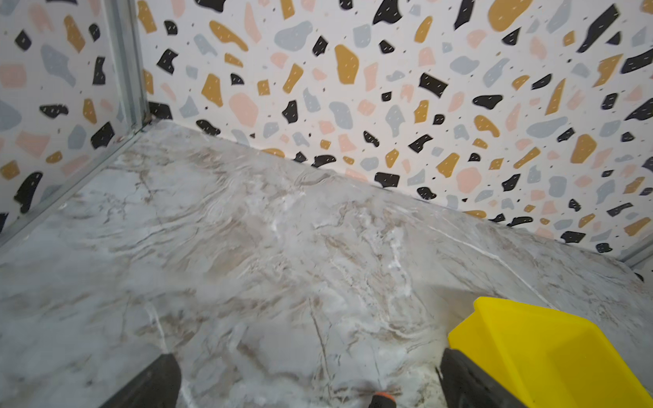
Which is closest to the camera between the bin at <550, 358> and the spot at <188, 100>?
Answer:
the bin at <550, 358>
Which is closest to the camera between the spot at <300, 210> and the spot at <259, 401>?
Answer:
the spot at <259, 401>
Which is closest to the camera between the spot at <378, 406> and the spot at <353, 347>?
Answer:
the spot at <378, 406>
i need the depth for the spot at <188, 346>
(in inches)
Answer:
9.7 in
